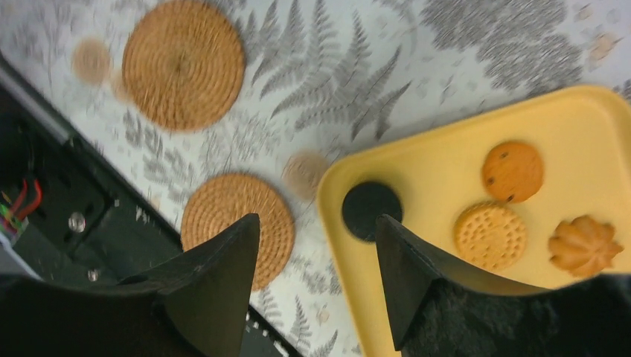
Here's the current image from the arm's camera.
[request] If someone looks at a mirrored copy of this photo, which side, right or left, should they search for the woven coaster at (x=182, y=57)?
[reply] right
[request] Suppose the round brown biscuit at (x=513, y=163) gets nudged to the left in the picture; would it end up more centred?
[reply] yes
